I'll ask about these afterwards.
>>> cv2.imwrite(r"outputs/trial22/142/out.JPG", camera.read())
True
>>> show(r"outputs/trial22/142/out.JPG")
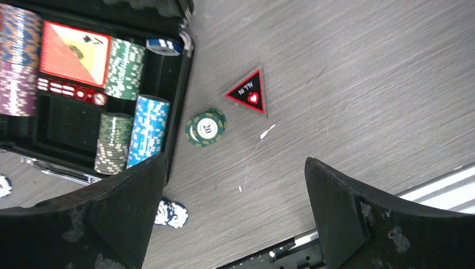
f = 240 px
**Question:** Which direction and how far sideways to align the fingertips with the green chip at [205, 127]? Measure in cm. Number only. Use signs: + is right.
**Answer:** -3.9

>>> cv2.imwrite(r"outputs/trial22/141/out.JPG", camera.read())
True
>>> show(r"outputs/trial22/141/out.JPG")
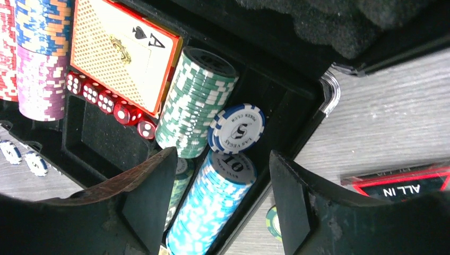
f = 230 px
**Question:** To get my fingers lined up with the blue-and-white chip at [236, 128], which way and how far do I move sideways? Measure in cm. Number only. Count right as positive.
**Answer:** +1.0

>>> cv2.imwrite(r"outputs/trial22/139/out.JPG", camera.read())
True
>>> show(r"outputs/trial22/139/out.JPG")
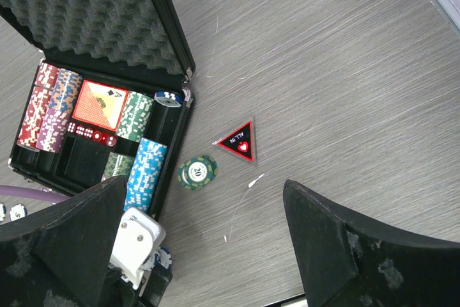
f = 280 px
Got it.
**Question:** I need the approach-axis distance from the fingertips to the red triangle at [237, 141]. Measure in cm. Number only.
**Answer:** 17.3

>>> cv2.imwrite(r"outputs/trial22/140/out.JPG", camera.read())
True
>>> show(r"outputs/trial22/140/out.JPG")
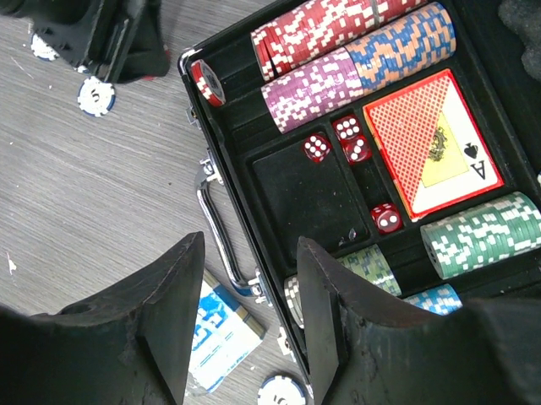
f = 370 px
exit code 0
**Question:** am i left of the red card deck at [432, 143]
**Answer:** Yep

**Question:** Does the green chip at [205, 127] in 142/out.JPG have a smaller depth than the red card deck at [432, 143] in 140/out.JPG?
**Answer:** Nope

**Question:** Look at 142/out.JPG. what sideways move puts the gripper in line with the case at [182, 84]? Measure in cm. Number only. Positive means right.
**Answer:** -6.7

